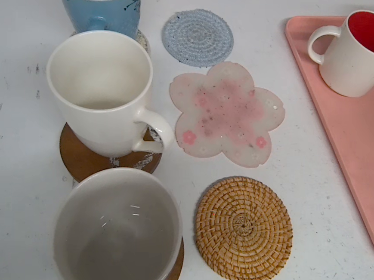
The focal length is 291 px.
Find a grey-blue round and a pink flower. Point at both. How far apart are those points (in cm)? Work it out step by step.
Grey-blue round: pixel (197, 37), depth ≈ 42.8 cm
Pink flower: pixel (226, 113), depth ≈ 37.8 cm
Offset in the image plane ≈ 11.6 cm
Depth offset = 42.8 - 37.8 = 5.0 cm
Total distance = √(offset in the image plane² + depth offset²) = √(11.6² + 5.0²) = 12.6 cm
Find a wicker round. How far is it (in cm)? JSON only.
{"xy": [244, 229], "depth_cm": 31.0}
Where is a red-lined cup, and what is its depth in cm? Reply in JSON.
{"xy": [354, 58], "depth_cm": 37.5}
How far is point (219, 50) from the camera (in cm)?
42.6
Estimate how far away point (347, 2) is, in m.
0.552
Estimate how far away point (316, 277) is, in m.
0.305
